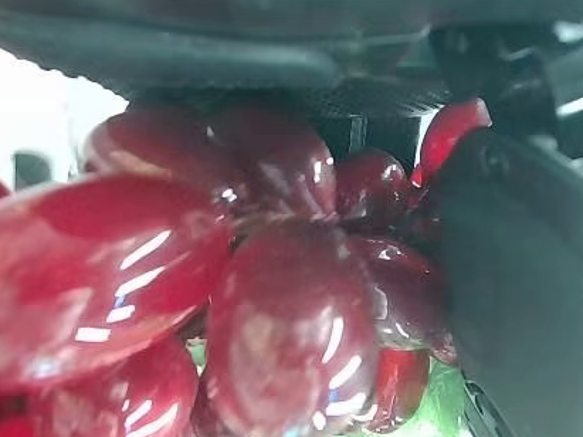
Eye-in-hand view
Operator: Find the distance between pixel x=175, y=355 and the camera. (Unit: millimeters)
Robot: 64
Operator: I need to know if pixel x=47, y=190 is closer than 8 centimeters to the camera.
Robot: Yes
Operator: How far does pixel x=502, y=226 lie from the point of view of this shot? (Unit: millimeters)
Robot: 59
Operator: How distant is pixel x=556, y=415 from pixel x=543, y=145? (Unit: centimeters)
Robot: 3.9
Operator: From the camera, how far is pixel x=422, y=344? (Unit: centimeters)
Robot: 8.1
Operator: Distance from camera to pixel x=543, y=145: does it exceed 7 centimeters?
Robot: No
